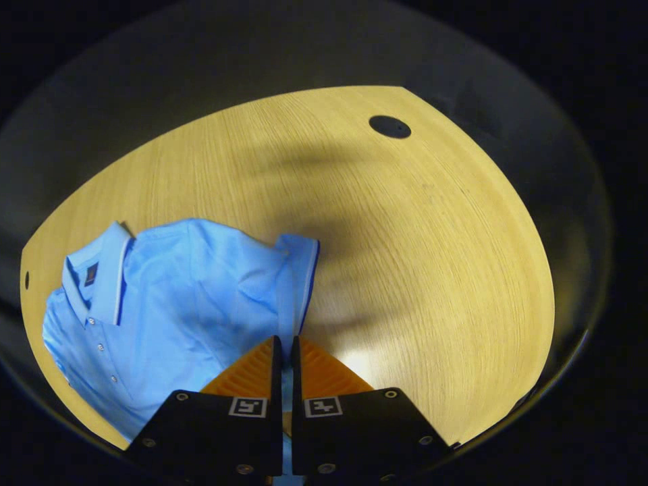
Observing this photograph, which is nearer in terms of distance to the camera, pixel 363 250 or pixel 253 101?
pixel 363 250

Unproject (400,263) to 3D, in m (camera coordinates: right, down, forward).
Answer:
(0.062, 0.018, 0.164)

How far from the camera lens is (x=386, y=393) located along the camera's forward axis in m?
0.066

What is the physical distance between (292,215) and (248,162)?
0.084 m

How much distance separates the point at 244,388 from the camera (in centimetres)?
7.1

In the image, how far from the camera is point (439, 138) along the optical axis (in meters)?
0.221

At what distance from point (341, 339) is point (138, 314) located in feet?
0.600

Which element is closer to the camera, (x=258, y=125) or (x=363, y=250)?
(x=363, y=250)

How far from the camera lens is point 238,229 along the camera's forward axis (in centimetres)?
16.6

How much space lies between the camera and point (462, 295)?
15.7cm

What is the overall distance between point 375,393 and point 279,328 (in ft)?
0.292

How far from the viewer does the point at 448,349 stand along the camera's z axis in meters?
0.141

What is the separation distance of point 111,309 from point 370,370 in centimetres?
24.8

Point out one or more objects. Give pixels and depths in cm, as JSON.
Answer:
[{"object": "bench", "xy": [423, 270], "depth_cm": 16.3}]

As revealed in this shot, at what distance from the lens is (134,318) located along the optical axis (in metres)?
0.131

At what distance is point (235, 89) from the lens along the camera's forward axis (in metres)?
0.201

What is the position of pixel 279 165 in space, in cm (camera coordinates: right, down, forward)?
(-4.0, -8.5, 19.3)
